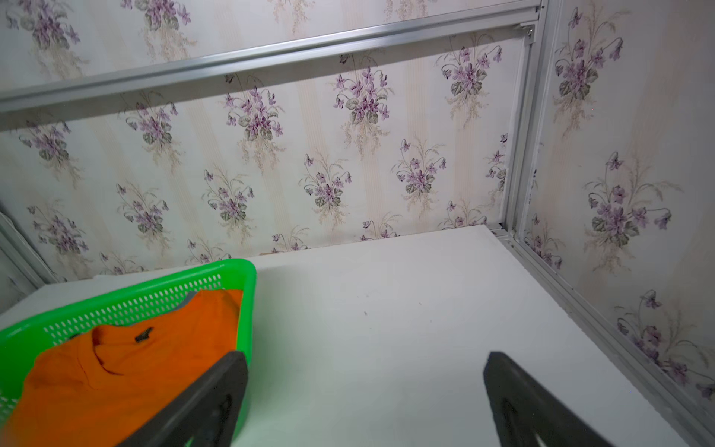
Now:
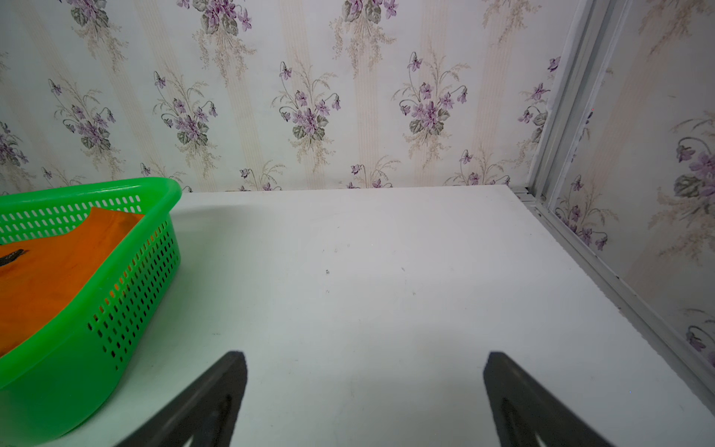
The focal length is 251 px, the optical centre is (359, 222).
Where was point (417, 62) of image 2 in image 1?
[406, 145]
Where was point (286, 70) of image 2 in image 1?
[309, 160]
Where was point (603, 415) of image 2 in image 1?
[559, 382]
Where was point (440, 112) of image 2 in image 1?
[427, 176]
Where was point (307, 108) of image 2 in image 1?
[326, 184]
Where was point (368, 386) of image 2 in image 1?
[415, 388]
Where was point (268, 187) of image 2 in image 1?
[296, 246]
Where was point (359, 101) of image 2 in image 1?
[365, 175]
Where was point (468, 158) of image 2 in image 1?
[453, 206]
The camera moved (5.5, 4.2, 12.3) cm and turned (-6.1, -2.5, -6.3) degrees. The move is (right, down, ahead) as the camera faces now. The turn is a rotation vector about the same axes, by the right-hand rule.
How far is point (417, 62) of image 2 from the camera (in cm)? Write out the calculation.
Match in image 1: (406, 145)
Lens distortion: small, but non-square pixels can throw off triangulation
Depth by eye ≈ 41.5 cm
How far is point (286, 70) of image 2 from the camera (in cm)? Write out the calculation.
Match in image 1: (309, 160)
Lens distortion: small, but non-square pixels can throw off triangulation
Depth by eye ≈ 42.9 cm
